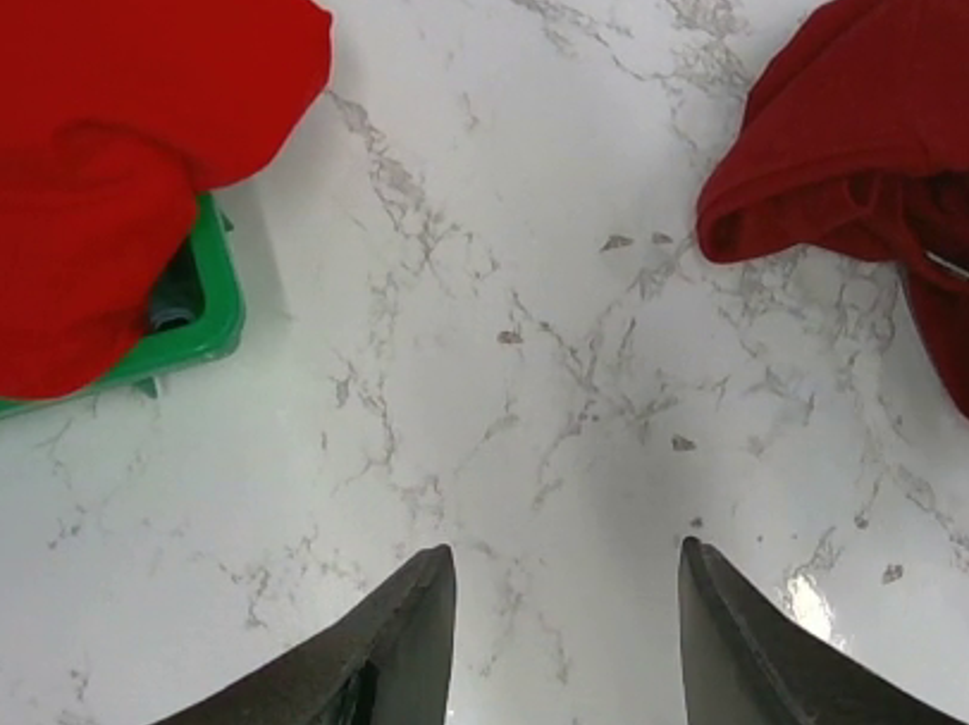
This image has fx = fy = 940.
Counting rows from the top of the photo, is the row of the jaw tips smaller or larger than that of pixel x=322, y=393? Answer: The row number is larger for the jaw tips.
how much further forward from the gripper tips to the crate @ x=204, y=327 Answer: 15.8 cm.
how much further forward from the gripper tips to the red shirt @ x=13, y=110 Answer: 16.1 cm.
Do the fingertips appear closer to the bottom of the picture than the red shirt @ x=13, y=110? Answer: Yes.
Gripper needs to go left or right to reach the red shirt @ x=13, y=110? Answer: I'm going with left.
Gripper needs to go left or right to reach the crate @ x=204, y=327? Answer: Hmm, left.
